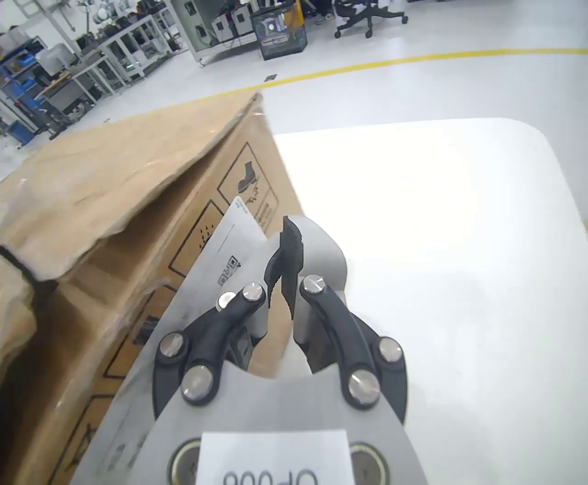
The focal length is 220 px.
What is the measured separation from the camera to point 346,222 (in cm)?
24.3

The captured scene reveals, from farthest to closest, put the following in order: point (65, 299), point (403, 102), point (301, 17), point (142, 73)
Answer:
point (142, 73)
point (301, 17)
point (403, 102)
point (65, 299)

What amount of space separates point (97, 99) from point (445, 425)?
5982 millimetres

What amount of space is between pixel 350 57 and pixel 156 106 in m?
2.306

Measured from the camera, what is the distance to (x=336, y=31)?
204.7cm

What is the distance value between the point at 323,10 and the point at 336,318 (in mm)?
3709

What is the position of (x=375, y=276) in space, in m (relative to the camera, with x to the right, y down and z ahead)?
(0.084, 0.040, 0.202)

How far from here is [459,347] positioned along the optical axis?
0.153 meters

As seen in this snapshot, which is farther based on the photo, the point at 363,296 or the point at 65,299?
the point at 363,296

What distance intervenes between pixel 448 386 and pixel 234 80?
2.841 metres

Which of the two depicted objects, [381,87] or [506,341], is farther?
[381,87]

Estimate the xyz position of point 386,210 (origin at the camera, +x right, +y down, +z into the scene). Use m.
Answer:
(0.109, -0.025, 0.234)

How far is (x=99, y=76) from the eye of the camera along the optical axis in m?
3.556

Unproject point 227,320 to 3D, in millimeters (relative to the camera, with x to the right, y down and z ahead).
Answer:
(-20, 29, 74)

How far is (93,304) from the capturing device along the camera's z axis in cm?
6.9

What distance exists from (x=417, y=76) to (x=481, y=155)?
162.7 cm

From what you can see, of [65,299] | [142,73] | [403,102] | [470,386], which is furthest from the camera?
[142,73]

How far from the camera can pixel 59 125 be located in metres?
3.697

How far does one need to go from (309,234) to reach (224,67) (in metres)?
3.358

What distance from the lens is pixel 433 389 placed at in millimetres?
146

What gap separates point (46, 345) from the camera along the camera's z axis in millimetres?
67

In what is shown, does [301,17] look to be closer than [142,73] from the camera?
Yes

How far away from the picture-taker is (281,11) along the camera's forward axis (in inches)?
78.68
